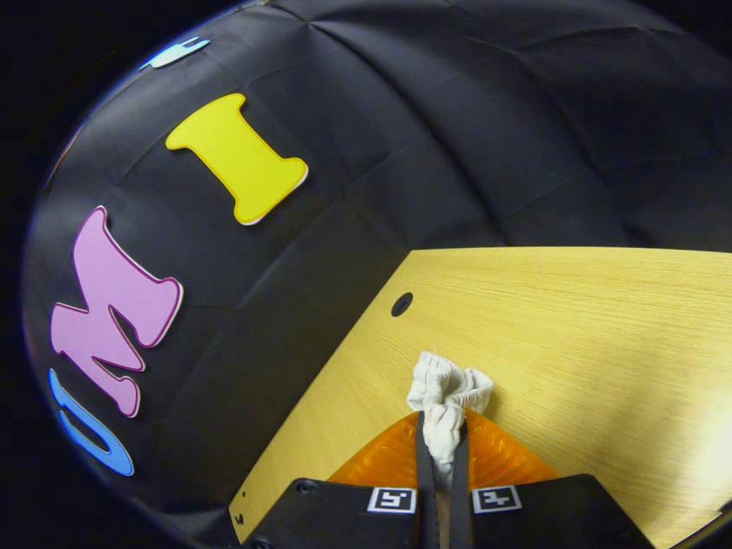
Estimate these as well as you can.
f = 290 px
Q1. Is it pixel (275, 432) or pixel (637, 332) that's farther from the camera? Return JSON.
A1. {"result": "pixel (275, 432)"}

Q2. Estimate how far from the lens pixel (209, 326) is. Use centimeters. Return JSON.
A2. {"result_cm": 46.2}

Q3. Between pixel (238, 412) and pixel (458, 466), what's closest to the camera? Return JSON.
A3. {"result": "pixel (458, 466)"}

Q4. Using depth, how far is pixel (238, 412) from pixel (637, 332)? Use centimeters. Return JSON.
A4. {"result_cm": 65.0}

Q5. What's the range from the camera to pixel (249, 128)? Use centimeters. Return JSON.
A5. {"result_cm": 45.3}

Q6. Depth to pixel (302, 203), please. Use centimeters. Return JSON.
A6. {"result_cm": 52.1}

